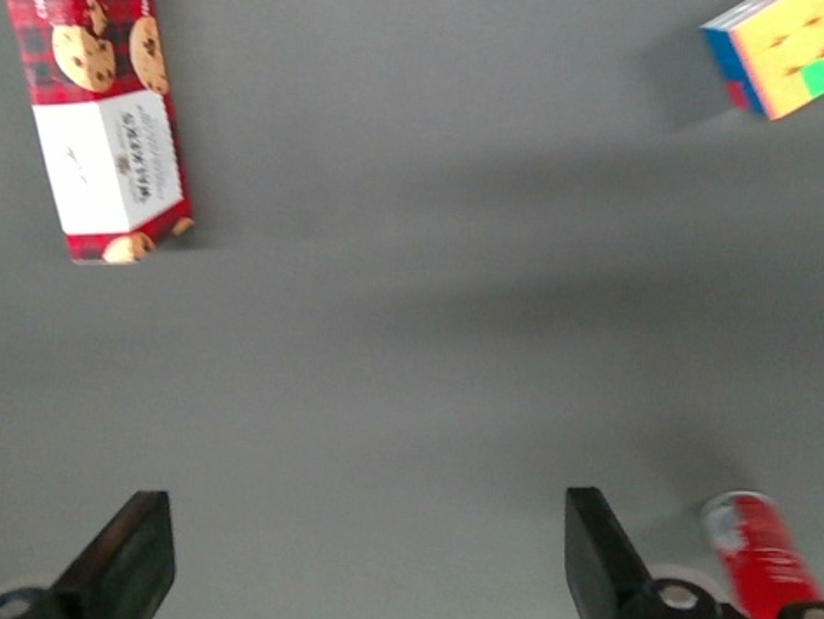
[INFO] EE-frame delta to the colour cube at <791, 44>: right: 8 inches, up: 5 inches, forward: 9 inches
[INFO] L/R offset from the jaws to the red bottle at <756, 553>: right: 10 inches
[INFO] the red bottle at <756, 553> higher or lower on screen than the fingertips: lower
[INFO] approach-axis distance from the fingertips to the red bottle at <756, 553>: 11 inches
